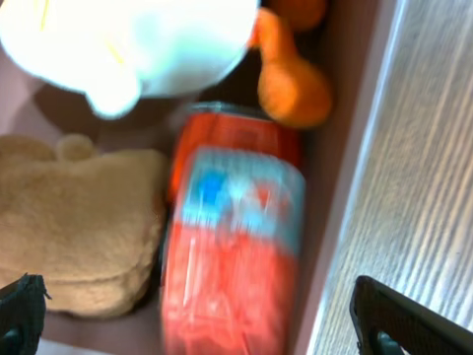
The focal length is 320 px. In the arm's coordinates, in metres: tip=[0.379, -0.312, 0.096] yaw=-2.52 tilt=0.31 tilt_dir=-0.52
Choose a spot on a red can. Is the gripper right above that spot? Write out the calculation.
Red can: pixel (235, 232)
Going straight down, the gripper lands at: (206, 254)
Error right in the image ≈ 0.010 m
Error up in the image ≈ 0.009 m
Image right, in the arm's axes = (cos(yaw), sin(yaw)) = (cos(-2.52), sin(-2.52)) = (-0.813, -0.582)
Image up, in the arm's axes = (-sin(yaw), cos(yaw)) = (0.582, -0.813)
Move = error right · image right + error up · image up = 0.010 · (-0.813, -0.582) + 0.009 · (0.582, -0.813) = (-0.003, -0.013) m
Goal = tip + move = (0.379, -0.312) + (-0.003, -0.013) = (0.376, -0.325) m
Distance to move = √((-0.003)² + (-0.013)²) = 0.013 m
Lined up (within 0.02 m)? 0.013 < 0.02, so yes
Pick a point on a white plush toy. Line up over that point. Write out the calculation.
White plush toy: pixel (125, 39)
Going straight down, the gripper lands at: (206, 254)
Error right in the image ≈ -0.036 m
Error up in the image ≈ 0.081 m
Image right, in the arm's axes = (cos(yaw), sin(yaw)) = (cos(-2.52), sin(-2.52)) = (-0.813, -0.582)
Image up, in the arm's axes = (-sin(yaw), cos(yaw)) = (0.582, -0.813)
Move = error right · image right + error up · image up = -0.036 · (-0.813, -0.582) + 0.081 · (0.582, -0.813) = (0.076, -0.045) m
Goal = tip + move = (0.379, -0.312) + (0.076, -0.045) = (0.455, -0.357) m
Distance to move = √(0.076² + (-0.045)²) = 0.088 m
Lined up before the move (within 0.02 m)? 0.088 ≥ 0.02, so no
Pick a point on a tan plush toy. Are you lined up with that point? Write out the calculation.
Tan plush toy: pixel (45, 222)
Going straight down, the gripper lands at: (206, 254)
Error right in the image ≈ -0.065 m
Error up in the image ≈ 0.009 m
Image right, in the arm's axes = (cos(yaw), sin(yaw)) = (cos(-2.52), sin(-2.52)) = (-0.813, -0.582)
Image up, in the arm's axes = (-sin(yaw), cos(yaw)) = (0.582, -0.813)
Move = error right · image right + error up · image up = -0.065 · (-0.813, -0.582) + 0.009 · (0.582, -0.813) = (0.058, 0.031) m
Goal = tip + move = (0.379, -0.312) + (0.058, 0.031) = (0.437, -0.281) m
Distance to move = √(0.058² + 0.031²) = 0.066 m
Lined up (within 0.02 m)? 0.066 ≥ 0.02, so no
